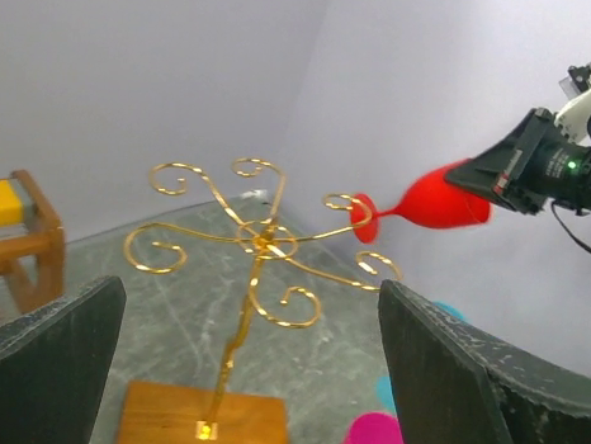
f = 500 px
Prompt: I'd like to know the distance between point 121,185 and point 379,174. (in centimeters)
Response: roughly 49.3 cm

Prompt: point 349,182 vs point 121,185, which is further away
Response: point 349,182

Prompt: Which is nearer in depth, point 438,67 or point 307,250?
Response: point 438,67

